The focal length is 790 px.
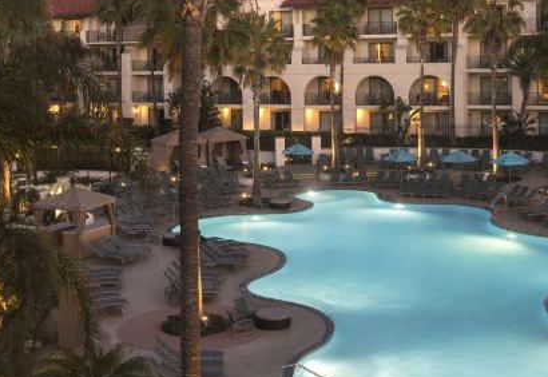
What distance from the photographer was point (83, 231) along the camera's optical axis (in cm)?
2565

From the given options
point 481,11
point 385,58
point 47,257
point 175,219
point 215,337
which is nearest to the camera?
point 47,257

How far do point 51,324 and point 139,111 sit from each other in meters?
39.9

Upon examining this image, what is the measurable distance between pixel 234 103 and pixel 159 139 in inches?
614

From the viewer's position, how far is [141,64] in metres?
54.6

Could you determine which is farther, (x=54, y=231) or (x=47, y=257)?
(x=54, y=231)

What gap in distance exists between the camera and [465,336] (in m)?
17.9

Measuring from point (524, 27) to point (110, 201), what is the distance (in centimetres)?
2662

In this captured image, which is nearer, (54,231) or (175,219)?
(54,231)

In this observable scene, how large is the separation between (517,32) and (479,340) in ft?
83.9

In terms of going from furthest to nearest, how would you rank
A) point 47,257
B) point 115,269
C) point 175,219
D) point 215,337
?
point 175,219 > point 115,269 > point 215,337 > point 47,257

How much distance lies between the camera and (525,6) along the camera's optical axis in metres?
44.4

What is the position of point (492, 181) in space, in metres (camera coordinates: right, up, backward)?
(9.78, 0.33, -34.70)

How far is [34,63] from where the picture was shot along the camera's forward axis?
9.88m

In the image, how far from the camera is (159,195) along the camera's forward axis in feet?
106

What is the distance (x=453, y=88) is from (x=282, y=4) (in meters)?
13.5

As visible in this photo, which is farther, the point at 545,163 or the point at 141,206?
the point at 545,163

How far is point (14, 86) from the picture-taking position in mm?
9760

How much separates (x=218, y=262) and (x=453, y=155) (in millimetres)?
17344

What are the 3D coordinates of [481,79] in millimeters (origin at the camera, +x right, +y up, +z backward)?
(12783, 6693, -47330)

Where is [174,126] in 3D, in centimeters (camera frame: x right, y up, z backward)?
(-598, 386, -4900)

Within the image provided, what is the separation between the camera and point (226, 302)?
20093 millimetres

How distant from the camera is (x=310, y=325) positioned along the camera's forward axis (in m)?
18.2
